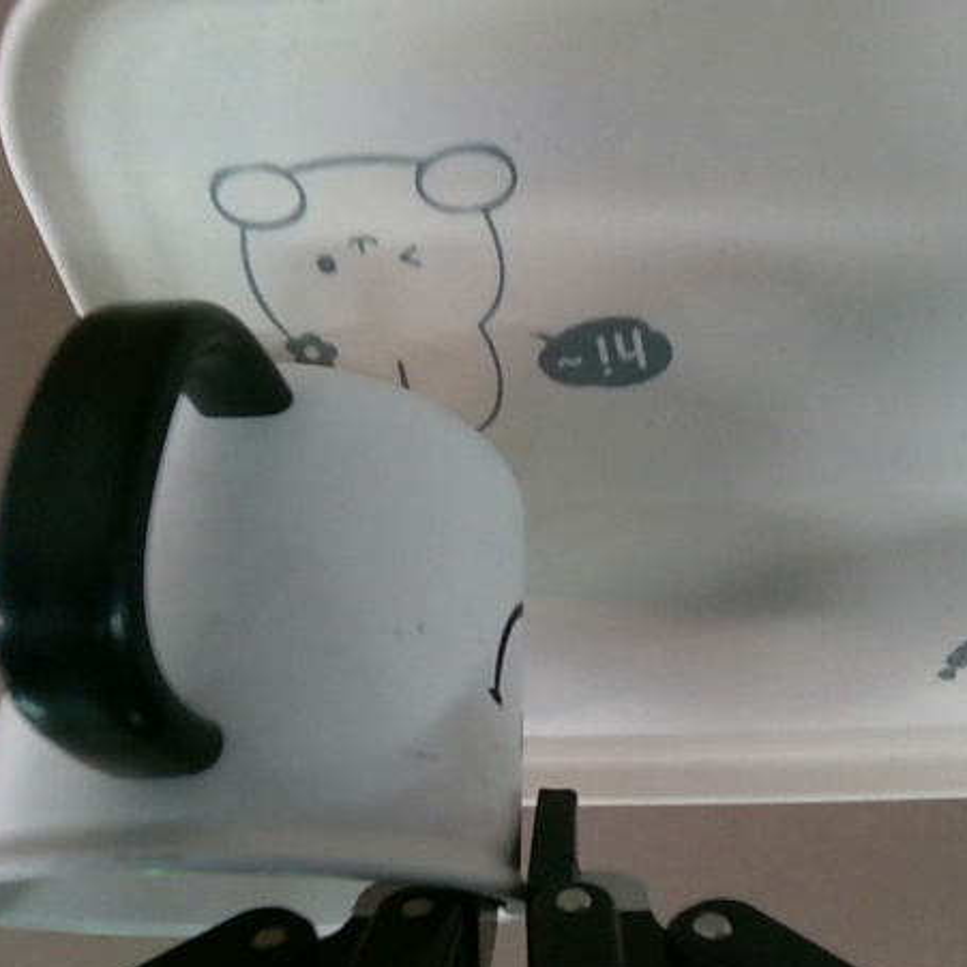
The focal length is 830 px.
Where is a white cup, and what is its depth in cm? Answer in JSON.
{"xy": [329, 622], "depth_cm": 12.6}
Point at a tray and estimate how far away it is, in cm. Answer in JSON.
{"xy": [843, 258], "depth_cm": 16.1}
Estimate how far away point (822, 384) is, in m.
0.178
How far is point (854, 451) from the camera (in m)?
0.187
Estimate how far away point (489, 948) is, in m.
0.147
